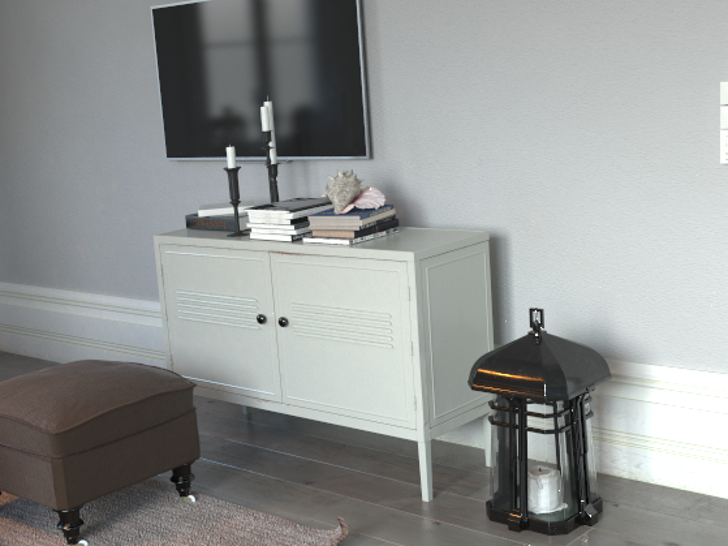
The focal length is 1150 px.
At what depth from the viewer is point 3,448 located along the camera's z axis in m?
3.26

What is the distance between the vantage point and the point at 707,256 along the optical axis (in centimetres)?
332

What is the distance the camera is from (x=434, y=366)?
343 cm

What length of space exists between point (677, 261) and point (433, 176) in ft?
2.85

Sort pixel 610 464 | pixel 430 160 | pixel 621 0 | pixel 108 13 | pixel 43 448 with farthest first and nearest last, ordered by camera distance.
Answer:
pixel 108 13, pixel 430 160, pixel 610 464, pixel 621 0, pixel 43 448

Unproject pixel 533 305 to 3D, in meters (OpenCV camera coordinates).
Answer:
(0.53, 0.10, 3.71)

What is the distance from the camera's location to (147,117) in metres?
4.73

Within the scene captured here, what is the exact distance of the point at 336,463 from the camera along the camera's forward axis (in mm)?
3830

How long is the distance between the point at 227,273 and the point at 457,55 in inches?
40.2

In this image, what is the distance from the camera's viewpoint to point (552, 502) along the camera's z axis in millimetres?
3173

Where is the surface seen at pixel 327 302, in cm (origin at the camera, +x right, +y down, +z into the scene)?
(-11, 9, 356)

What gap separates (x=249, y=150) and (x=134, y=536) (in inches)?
64.3

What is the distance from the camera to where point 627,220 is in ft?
11.3

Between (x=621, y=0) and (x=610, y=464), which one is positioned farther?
(x=610, y=464)

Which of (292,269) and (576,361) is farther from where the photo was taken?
(292,269)

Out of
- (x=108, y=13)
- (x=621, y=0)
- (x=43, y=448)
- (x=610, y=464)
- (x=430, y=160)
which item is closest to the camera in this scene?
(x=43, y=448)

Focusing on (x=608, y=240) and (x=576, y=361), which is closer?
(x=576, y=361)

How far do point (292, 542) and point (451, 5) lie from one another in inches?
68.3

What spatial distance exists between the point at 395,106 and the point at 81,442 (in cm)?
156

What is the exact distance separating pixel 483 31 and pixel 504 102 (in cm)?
23

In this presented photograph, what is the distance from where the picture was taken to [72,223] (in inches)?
205

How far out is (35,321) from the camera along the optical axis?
5.48 m

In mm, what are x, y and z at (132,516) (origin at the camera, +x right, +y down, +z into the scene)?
(-700, 737, 3427)
